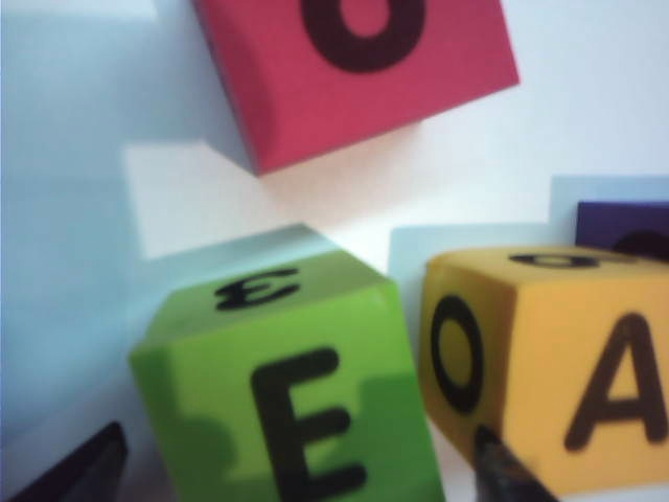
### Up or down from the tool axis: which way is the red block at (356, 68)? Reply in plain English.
In gripper coordinates, pointing straight at the red block at (356, 68) requires the gripper to move up.

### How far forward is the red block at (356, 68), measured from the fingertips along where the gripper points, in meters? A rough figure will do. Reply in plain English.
The forward offset of the red block at (356, 68) from the gripper's fingertips along the gripper's pointing direction is 0.02 meters.

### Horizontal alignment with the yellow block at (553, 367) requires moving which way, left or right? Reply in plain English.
Relative to the end effector, the yellow block at (553, 367) falls on the right.

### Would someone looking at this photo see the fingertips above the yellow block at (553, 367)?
No.

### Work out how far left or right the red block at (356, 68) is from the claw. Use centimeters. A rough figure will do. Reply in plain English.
For the fingers to line up with the red block at (356, 68), the hand should shift 1 centimeter right.

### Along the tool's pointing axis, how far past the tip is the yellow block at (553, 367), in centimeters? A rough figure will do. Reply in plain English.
The along-axis distance from the fingertips to the yellow block at (553, 367) works out to 1 centimeter.

